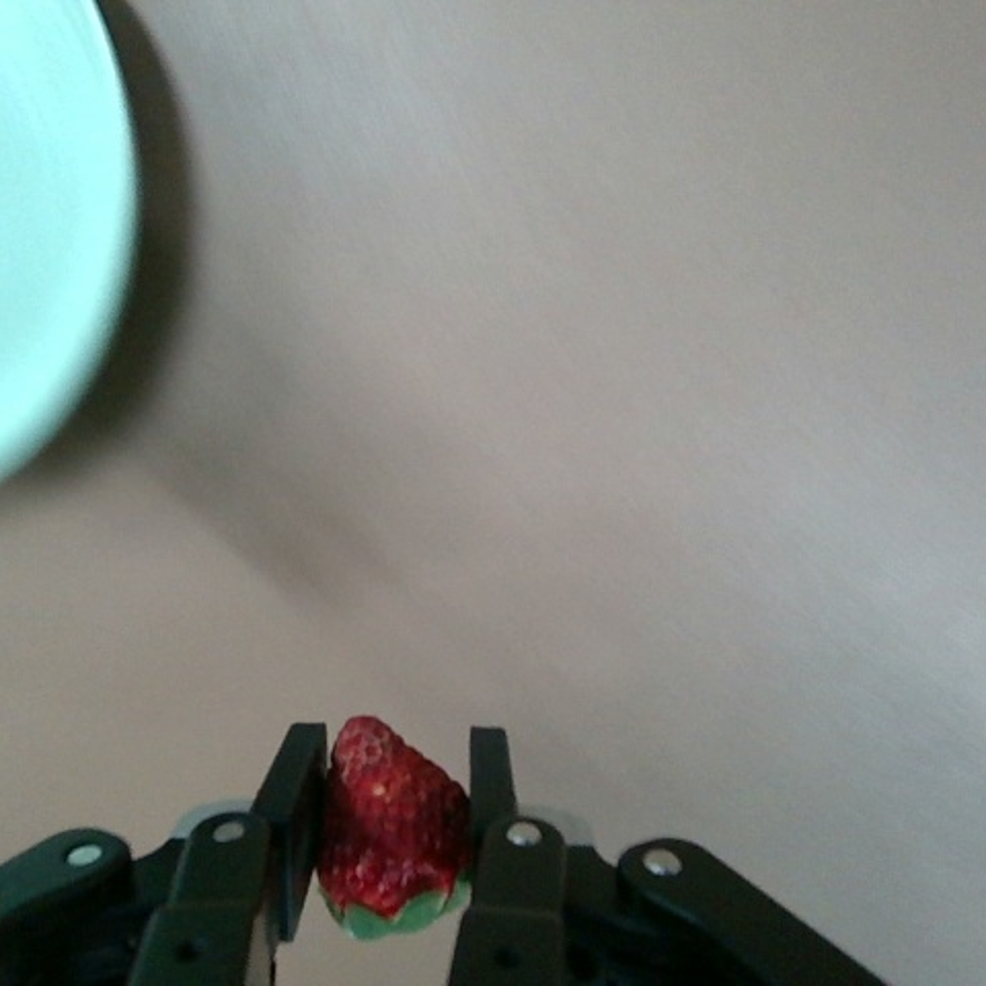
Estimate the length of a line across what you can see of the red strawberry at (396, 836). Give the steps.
Actual span ≈ 3.3 cm
Endpoints: (389, 934), (403, 741)
Apparent span = √((403 − 389)² + (934 − 741)²) = 194 px
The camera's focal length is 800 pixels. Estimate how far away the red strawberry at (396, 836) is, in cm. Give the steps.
Depth = focal length × actual span / apparent span = 800 × 3.3 / 194 = 13.6 cm
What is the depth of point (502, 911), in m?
0.094
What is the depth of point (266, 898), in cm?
10.8
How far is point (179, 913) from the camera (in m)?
0.092
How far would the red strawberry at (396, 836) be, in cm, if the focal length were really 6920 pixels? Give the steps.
Depth = focal length × actual span / apparent span = 6920 × 3.3 / 194 = 117.7 cm
